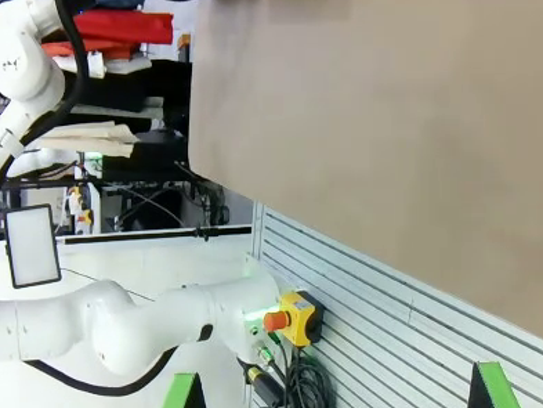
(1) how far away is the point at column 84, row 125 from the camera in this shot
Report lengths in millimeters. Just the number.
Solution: 1973
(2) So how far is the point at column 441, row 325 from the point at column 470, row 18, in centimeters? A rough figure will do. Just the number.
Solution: 42
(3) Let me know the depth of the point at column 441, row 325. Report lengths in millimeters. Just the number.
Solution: 659
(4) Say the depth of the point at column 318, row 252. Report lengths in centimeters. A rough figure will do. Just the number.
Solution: 93
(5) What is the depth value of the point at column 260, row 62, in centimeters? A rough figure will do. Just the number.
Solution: 80
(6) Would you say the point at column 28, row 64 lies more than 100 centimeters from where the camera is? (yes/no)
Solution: no
